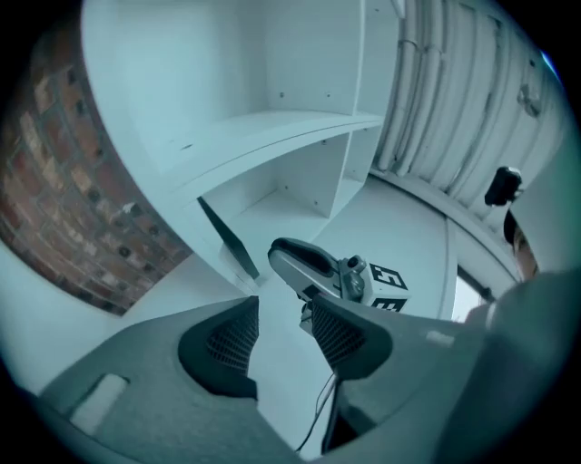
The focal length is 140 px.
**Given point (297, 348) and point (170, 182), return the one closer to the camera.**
point (170, 182)

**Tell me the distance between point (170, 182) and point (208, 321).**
0.095m

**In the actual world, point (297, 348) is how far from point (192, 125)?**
0.790m

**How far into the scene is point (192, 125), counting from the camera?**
0.210m

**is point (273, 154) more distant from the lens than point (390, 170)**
no

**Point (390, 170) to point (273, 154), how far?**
1.388m

